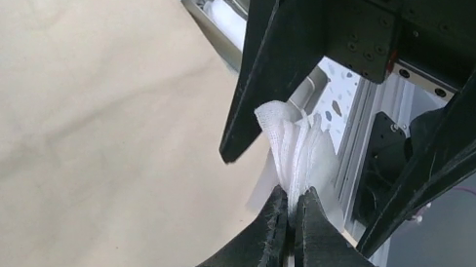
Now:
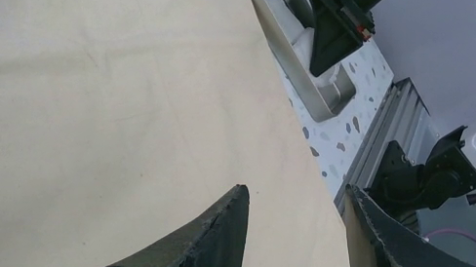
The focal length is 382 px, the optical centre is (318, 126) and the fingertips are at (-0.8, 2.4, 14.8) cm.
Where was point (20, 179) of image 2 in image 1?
out of view
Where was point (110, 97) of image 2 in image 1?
[64, 183]
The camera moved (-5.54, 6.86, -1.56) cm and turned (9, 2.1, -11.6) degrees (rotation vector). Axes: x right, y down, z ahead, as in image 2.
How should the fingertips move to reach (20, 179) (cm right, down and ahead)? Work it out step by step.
In image 1: out of view, so can't triangulate
Depth by eye ≈ 23.2 cm
Right of the camera ≈ -18.4 cm
Down from the camera ≈ 3.3 cm
Offset = (right, down, depth) − fingertips = (-18.4, 3.3, 23.2) − (-0.8, 2.4, 14.8) = (-17.6, 0.9, 8.4) cm
Would closing now pinch that exact spot? no
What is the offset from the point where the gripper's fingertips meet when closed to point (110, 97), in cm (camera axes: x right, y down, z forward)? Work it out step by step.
In image 1: (64, 183)
Lens distortion: small
Corrected for the turn = (64, 183) rotated by (-9, -2.1, 11.6) degrees = (23, 191)
Parallax in y = 191 − 97 = 94 px
Pixels from centre = 191 − 126 = 65 px
Depth = (focal length × move down − pixels from centre × move ahead) / parallax = (382 × 6.86 − 65 × (-1.56)) / 94 = (2620.52 − (-101.4)) / 94 = 2721.92 / 94 = 29.0 cm
Right of the camera ≈ -16.0 cm
Down from the camera ≈ -2.2 cm
Offset = (right, down, depth) − fingertips = (-16.0, -2.2, 29.0) − (-0.8, 2.4, 14.8) = (-15.2, -4.6, 14.2) cm
Would closing now pinch that exact spot? no
